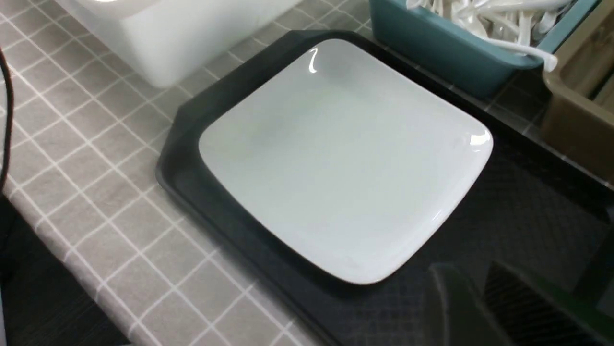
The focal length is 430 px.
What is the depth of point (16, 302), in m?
1.109
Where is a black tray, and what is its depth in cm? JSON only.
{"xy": [527, 220], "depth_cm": 43.0}
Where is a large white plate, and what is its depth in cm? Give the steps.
Pixel: (348, 157)
Endpoints: (258, 89), (439, 225)
Apparent size = sqrt((439 - 258)^2 + (225 - 89)^2) = 226 px
Real size: about 24.7 cm
Depth = focal length * real size / apparent size = 430 * 24.7 / 226 = 47.0 cm
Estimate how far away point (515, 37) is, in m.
0.495
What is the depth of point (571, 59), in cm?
43.1
